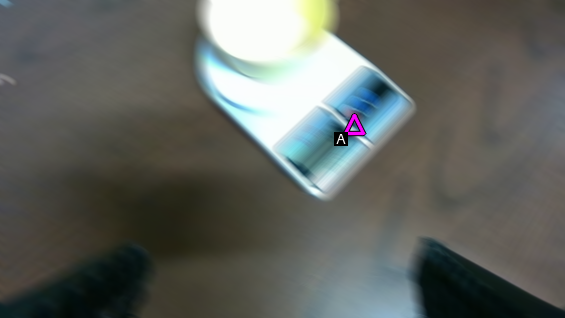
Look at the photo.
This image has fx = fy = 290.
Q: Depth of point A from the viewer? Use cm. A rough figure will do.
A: 29 centimeters
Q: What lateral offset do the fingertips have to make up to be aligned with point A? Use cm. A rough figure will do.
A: 7 centimeters right
